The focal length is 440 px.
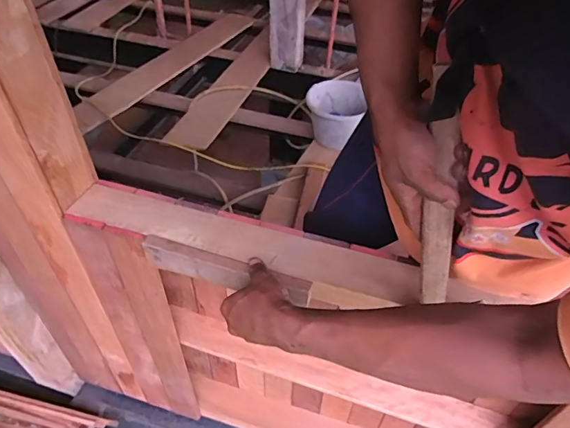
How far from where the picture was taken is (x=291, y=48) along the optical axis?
2179mm

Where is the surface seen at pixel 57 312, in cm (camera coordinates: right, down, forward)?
(-44.4, 19.2, 87.7)

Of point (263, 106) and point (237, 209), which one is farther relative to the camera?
point (263, 106)

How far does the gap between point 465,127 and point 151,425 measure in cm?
116.1

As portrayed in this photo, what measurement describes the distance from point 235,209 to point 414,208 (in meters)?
1.159

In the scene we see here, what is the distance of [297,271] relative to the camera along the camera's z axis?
0.585m

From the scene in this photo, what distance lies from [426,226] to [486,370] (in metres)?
0.179

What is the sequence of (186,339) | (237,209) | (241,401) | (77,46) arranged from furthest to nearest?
(77,46), (237,209), (241,401), (186,339)

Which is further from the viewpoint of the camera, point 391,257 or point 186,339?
point 186,339

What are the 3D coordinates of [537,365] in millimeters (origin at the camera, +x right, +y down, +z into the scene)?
(178, 107, 301)

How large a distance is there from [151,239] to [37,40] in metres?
0.274

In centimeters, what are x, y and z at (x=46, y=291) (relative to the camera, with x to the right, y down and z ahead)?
(-43.1, 14.1, 81.6)

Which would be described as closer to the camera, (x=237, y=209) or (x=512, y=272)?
(x=512, y=272)

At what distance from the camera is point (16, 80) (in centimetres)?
51.6

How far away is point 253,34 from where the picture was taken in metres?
2.633

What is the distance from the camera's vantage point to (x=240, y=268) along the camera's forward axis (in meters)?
0.578

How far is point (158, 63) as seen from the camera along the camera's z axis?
2260 millimetres

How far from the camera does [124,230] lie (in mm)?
622

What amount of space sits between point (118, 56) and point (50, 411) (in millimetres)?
2035

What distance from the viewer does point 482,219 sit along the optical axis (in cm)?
42.1

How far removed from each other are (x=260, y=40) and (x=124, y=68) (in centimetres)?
82.4

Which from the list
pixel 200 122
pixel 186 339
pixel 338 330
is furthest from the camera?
pixel 200 122

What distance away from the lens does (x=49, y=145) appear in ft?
1.913
